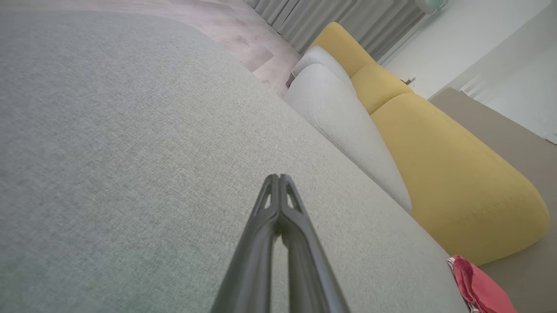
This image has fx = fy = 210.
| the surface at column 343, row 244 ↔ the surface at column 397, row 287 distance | 10.2 centimeters |
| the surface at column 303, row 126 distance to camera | 40.4 centimeters |
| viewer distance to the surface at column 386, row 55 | 317.4 centimeters |
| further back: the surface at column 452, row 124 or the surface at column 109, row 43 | The surface at column 452, row 124 |
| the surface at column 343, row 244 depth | 24.8 centimeters |
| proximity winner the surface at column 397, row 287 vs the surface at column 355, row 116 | The surface at column 397, row 287 |
